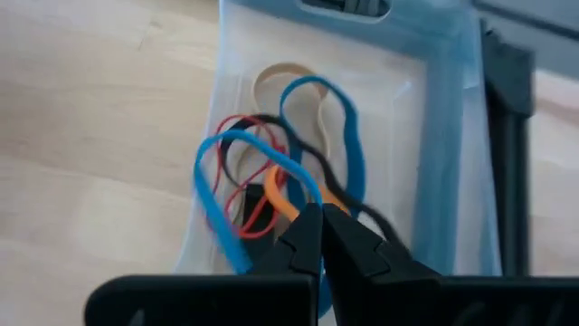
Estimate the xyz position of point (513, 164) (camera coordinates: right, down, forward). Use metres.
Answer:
(0.165, 0.000, 0.215)

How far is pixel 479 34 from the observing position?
227mm

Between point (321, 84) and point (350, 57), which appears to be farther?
point (350, 57)

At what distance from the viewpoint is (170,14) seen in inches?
8.68

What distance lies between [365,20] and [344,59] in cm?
3.2

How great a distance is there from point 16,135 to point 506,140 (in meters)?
0.34

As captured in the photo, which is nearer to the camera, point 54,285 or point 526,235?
point 54,285

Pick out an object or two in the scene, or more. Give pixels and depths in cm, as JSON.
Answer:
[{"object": "bin", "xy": [434, 108], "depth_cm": 22.9}]

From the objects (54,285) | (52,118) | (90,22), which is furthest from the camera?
(90,22)

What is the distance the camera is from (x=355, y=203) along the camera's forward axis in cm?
17.8

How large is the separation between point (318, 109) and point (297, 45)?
0.06 metres

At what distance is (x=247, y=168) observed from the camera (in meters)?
0.20

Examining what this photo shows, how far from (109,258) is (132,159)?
2.43 inches

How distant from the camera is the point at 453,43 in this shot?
231mm

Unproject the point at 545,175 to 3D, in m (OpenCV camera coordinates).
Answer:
(0.205, 0.009, 0.233)

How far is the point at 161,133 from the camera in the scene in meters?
0.20

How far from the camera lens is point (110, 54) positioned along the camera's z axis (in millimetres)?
206

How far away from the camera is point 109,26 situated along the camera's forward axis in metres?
0.21
